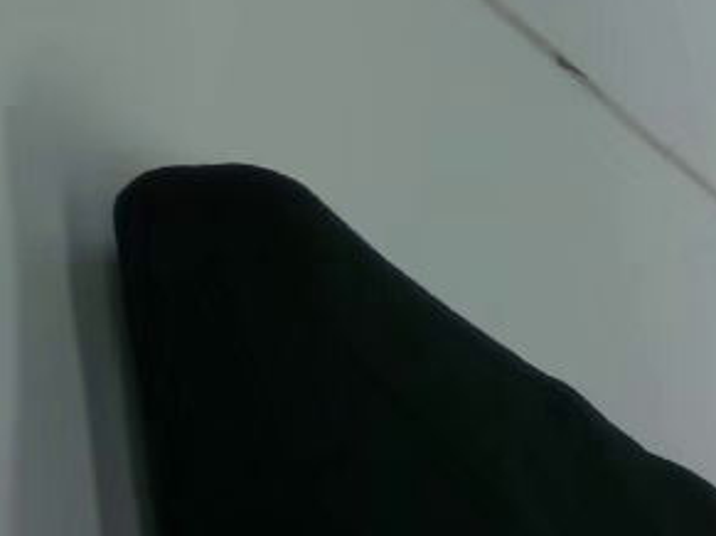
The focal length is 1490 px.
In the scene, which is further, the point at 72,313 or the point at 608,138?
the point at 608,138

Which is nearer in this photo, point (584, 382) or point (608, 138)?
point (584, 382)

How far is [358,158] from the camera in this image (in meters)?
0.298

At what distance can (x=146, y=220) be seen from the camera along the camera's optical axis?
224mm

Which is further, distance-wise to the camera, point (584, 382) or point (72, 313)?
point (584, 382)

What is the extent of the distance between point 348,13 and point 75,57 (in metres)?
0.101

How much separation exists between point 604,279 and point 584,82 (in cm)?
7.0

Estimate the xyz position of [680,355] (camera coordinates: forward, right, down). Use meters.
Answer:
(0.415, 0.085, 0.023)

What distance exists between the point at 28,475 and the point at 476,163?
0.180 metres

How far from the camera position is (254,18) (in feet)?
0.926

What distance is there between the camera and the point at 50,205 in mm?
211

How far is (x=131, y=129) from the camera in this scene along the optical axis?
23.4 centimetres

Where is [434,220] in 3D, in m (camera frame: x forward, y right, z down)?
(0.317, 0.016, -0.010)

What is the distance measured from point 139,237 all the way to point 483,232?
0.128 meters

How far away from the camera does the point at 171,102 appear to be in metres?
0.247

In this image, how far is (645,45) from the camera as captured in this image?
1.609 ft

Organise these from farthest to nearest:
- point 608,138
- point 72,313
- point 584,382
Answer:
1. point 608,138
2. point 584,382
3. point 72,313

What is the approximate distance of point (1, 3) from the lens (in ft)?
0.711

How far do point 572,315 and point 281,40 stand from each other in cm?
11.2

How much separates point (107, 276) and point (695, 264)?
27.3cm

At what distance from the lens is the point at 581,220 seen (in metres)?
0.390

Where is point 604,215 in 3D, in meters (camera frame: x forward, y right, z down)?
(0.404, 0.064, -0.014)

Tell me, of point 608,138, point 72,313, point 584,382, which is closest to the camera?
point 72,313
